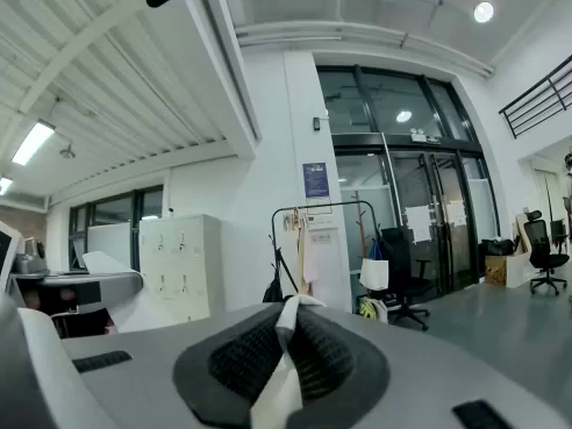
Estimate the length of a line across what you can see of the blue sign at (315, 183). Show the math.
Real size ≈ 45.2 cm
Edges: (314, 163), (317, 197)
Size in the image = √((317 − 314)² + (197 − 163)²) = 34 px
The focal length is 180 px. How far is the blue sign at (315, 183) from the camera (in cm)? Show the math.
Depth = focal length × real size ÷ size in the image = 180 × 45.2 ÷ 34 = 239.3 cm
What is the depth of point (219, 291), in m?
1.928
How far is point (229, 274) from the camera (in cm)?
209.1
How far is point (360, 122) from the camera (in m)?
2.810
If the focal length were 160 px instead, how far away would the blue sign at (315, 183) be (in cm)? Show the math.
Depth = focal length × real size ÷ size in the image = 160 × 45.2 ÷ 34 = 212.7 cm
